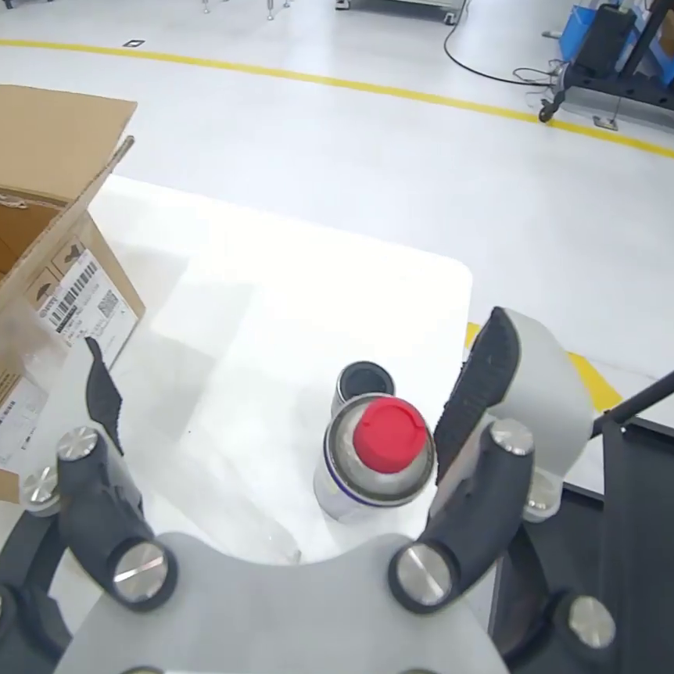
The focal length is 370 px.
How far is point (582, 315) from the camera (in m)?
1.21
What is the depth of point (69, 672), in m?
0.05
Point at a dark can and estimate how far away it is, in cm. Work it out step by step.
Position in the image: (364, 381)
Edges: (336, 392), (388, 373)
Size in pixels = √((388 − 336)² + (392 − 373)²) = 55 px
True size ≈ 5.0 cm
Distance from the camera = focal length × true size / size in pixels = 370 × 5.0 / 55 = 33.6 cm
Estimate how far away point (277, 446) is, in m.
0.37
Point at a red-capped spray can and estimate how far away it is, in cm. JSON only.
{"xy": [386, 442], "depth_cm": 18.5}
